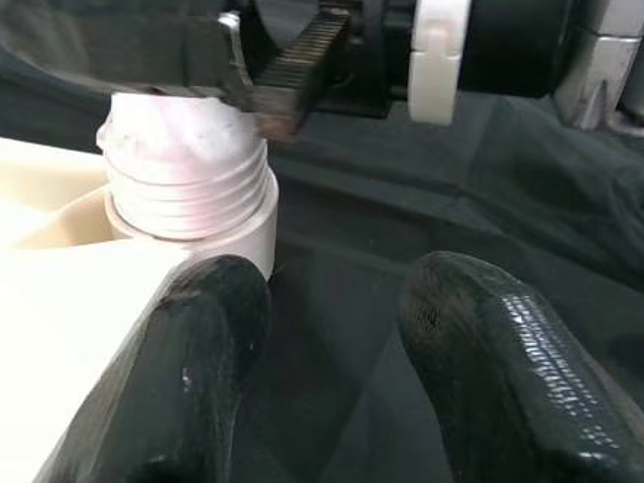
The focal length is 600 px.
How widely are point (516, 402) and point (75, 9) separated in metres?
0.101

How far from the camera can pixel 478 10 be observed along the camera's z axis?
0.383 ft

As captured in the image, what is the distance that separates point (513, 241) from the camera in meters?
0.297

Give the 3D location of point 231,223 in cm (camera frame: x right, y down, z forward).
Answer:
(-2.7, -0.5, 17.4)

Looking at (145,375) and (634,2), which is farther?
(634,2)

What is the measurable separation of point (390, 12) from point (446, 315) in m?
0.068

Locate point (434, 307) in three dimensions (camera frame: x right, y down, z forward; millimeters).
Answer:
(16, 10, 88)

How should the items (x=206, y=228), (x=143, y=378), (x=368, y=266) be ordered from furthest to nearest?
(x=368, y=266)
(x=206, y=228)
(x=143, y=378)

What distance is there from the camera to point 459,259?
0.090m

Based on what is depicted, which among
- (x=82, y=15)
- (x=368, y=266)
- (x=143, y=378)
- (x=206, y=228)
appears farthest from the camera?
(x=368, y=266)

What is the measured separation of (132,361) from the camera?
6.5 cm

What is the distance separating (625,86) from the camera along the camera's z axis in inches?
4.78

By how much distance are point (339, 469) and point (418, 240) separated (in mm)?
126

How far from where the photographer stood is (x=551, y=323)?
2.82 inches

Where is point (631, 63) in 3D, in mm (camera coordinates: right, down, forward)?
(59, -34, 118)

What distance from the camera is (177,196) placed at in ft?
0.534

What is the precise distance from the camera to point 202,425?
6.1cm

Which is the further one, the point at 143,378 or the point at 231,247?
the point at 231,247

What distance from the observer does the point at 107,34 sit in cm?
11.0

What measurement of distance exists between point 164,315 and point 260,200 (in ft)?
0.375

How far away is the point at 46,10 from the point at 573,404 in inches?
4.36

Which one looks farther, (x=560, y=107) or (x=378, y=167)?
(x=378, y=167)

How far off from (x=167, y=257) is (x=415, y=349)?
9.7cm
